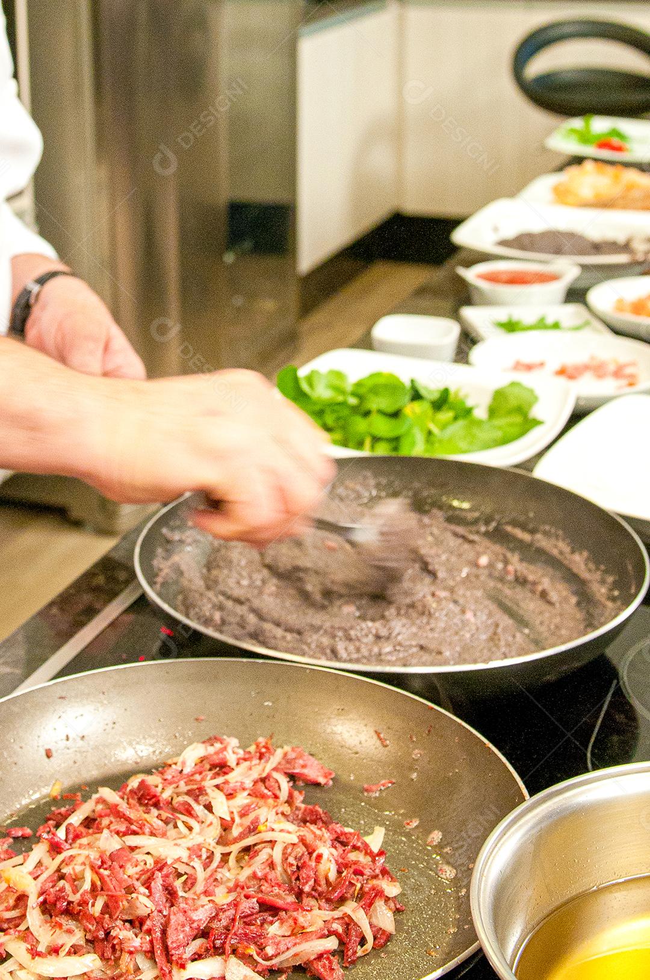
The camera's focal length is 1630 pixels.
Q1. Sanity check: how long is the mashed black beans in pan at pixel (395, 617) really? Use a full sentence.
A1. In the real world, the longest dimension of the mashed black beans in pan at pixel (395, 617) is about 28 cm.

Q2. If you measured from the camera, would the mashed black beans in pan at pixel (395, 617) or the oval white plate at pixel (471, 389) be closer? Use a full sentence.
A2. In the depth comparison of the mashed black beans in pan at pixel (395, 617) and the oval white plate at pixel (471, 389), the closer one is the mashed black beans in pan.

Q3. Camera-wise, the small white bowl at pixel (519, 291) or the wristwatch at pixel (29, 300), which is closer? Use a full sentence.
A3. Comparing the small white bowl at pixel (519, 291) with the wristwatch at pixel (29, 300), the nearer to the camera is the wristwatch.

